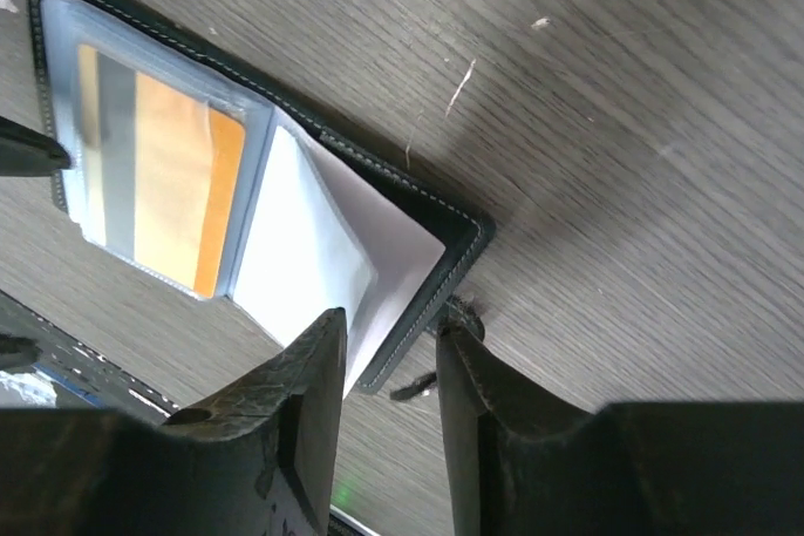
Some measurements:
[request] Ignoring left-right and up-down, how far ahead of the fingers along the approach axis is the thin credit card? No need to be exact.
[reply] I'd say 5 centimetres.
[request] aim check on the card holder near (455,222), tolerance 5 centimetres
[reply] yes
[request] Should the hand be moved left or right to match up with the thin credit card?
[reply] For the thin credit card, it's left.
